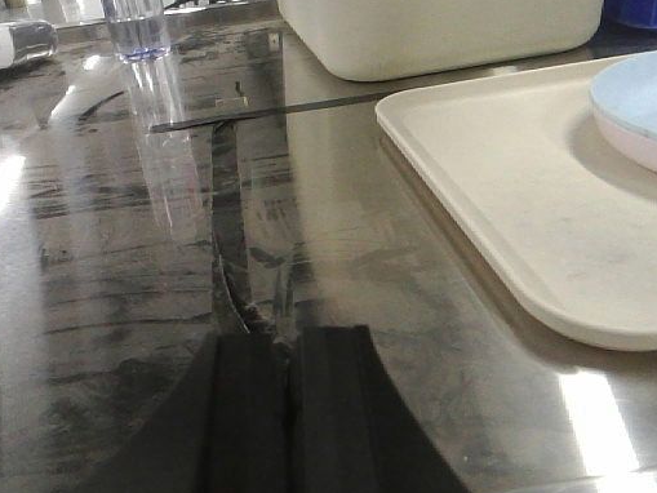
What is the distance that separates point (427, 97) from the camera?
427mm

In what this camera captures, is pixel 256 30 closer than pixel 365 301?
No

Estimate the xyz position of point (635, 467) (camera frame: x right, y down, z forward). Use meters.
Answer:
(0.081, 0.059, 0.180)

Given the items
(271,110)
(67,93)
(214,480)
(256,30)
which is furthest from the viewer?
(256,30)

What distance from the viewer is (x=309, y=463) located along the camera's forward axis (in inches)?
3.13

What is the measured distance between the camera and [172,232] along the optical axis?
1.032 feet

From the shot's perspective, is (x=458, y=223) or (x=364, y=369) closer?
(x=364, y=369)

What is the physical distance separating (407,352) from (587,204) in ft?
0.426

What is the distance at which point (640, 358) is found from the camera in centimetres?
21.6

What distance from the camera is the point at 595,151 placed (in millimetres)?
345

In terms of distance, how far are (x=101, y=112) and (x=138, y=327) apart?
1.011ft

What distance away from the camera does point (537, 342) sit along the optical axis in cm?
22.6

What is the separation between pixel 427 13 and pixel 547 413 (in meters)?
0.342

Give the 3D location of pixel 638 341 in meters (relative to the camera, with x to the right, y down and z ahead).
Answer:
(0.098, 0.030, 0.215)

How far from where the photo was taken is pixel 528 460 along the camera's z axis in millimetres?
184

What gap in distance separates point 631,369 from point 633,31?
41.4 cm

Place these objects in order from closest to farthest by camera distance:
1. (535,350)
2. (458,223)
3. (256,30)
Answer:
(535,350) < (458,223) < (256,30)

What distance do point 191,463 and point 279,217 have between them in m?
0.246

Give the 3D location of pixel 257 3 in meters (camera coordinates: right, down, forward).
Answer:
(-0.093, -0.321, 0.824)

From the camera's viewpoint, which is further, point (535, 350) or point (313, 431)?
point (535, 350)

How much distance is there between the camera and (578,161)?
1.108ft

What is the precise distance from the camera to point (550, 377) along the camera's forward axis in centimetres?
21.1

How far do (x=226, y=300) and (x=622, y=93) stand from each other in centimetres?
26.2
